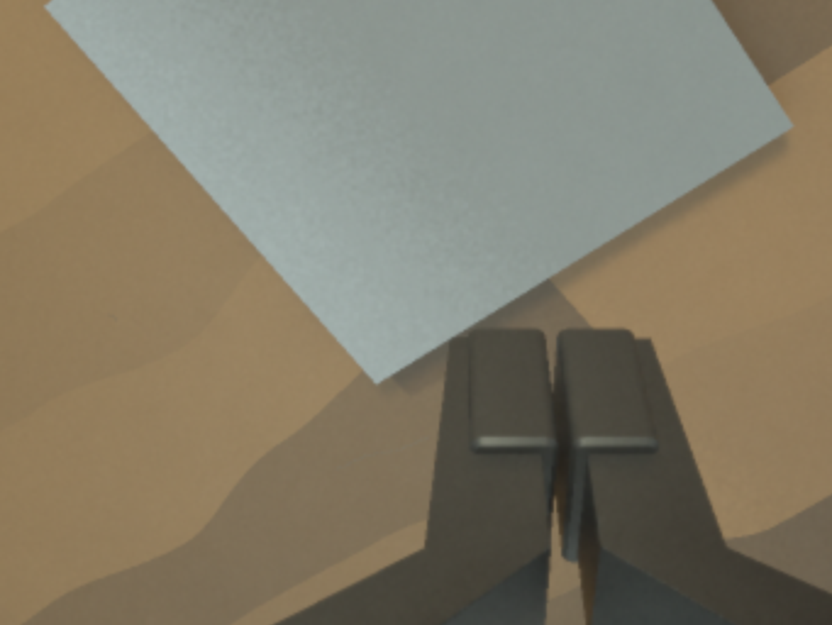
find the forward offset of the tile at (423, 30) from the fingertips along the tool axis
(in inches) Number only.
4.4
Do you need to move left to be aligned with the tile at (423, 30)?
Yes.
